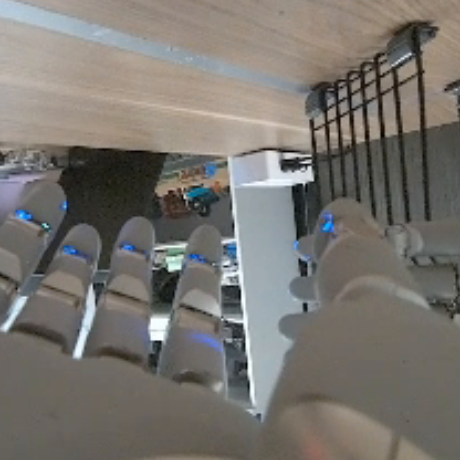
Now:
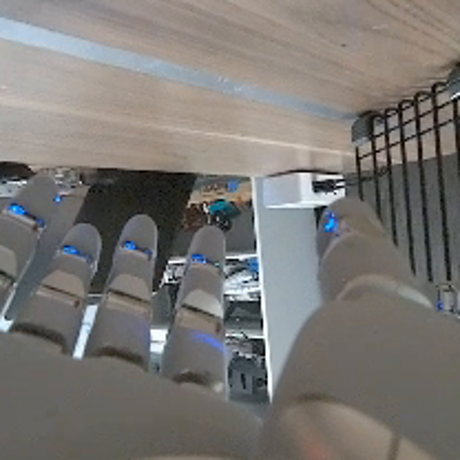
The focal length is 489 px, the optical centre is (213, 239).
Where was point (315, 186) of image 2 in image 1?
[282, 164]
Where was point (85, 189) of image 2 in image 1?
[57, 171]
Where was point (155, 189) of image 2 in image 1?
[129, 170]
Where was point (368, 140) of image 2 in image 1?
[321, 112]
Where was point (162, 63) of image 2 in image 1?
[109, 30]
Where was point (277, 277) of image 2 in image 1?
[254, 261]
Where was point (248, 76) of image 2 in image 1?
[196, 45]
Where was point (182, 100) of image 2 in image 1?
[136, 71]
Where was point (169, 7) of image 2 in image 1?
out of view
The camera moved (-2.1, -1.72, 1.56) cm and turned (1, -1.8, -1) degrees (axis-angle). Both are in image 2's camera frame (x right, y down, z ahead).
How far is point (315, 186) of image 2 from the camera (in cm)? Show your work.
Same point in image 1: (282, 164)
Lens distortion: small, but non-square pixels can throw off triangulation
Depth ≈ 76.2 cm
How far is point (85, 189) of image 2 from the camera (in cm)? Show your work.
Same point in image 1: (57, 171)
Lens distortion: small, but non-square pixels can throw off triangulation
Depth ≈ 90.6 cm
